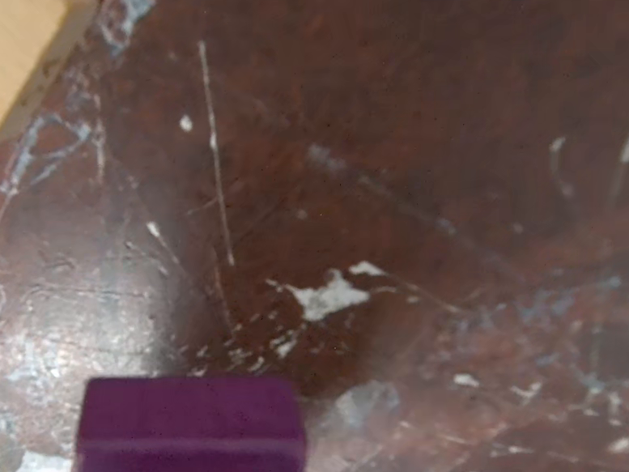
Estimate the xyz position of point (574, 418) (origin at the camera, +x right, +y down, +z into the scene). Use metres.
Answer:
(0.046, 0.032, 0.113)

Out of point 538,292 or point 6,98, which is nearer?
point 6,98

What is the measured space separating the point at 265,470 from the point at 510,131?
0.196 ft

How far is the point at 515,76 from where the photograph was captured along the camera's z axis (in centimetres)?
8.9

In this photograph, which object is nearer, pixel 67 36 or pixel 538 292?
pixel 67 36

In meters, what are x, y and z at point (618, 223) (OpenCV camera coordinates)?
(0.045, -0.001, 0.099)

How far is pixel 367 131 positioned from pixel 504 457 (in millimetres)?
67

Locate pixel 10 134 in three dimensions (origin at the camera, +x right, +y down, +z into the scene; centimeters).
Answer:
(-5.0, -1.6, 8.1)

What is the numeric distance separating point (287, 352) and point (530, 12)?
63 millimetres

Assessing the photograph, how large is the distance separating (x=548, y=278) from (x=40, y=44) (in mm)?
87

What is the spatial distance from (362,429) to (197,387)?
0.051 metres

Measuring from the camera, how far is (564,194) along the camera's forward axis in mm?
97

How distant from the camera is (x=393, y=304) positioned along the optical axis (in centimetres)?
10.2

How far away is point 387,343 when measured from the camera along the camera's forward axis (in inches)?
4.14

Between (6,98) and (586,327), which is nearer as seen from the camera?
(6,98)

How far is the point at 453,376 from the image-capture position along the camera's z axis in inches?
4.27

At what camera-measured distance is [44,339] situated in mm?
101

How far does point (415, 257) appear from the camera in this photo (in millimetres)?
99

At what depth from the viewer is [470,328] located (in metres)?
0.105

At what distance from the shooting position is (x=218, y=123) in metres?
0.088
